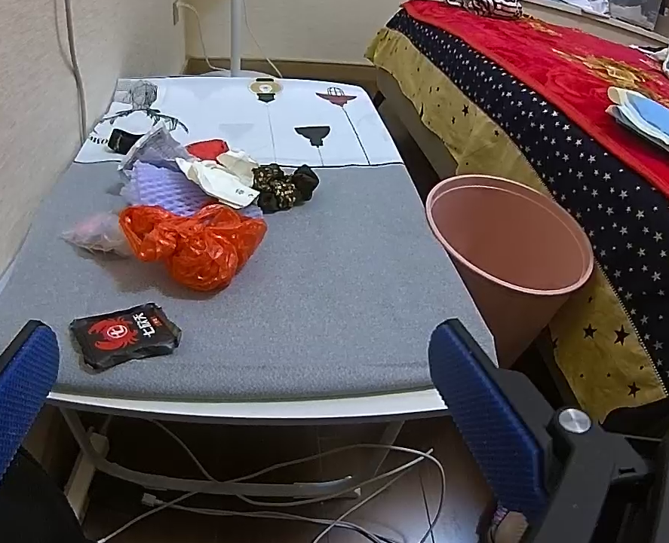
What's the depth to the surface at (556,191) (centimeters)?
65 cm.
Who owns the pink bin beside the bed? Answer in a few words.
Can't tell from the photo.
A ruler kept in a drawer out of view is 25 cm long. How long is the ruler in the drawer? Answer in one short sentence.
The ruler is 25 cm long.
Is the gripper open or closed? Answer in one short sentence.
The gripper is open.
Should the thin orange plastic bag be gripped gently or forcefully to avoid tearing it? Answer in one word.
Gently
